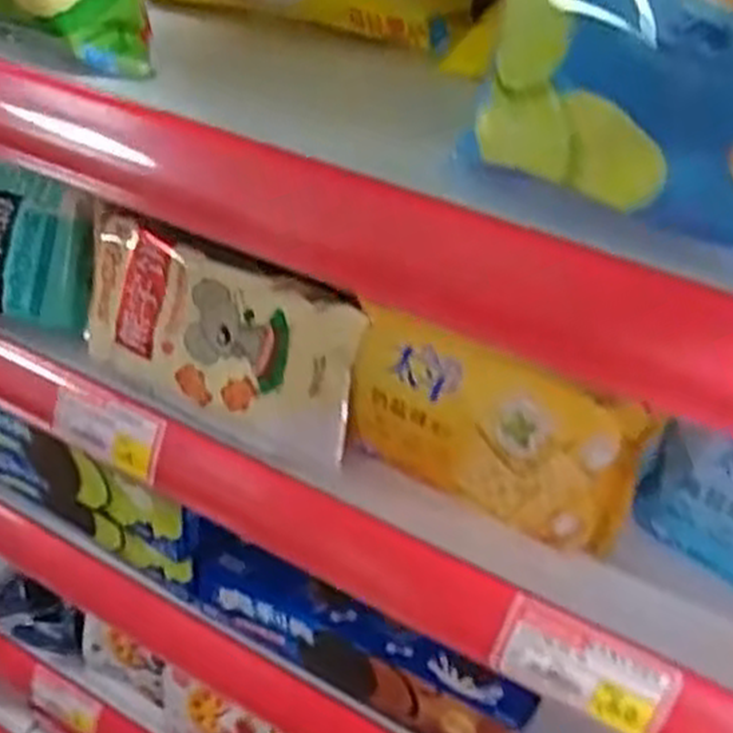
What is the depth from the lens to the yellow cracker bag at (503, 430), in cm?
44.6
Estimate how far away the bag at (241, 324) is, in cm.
50.8
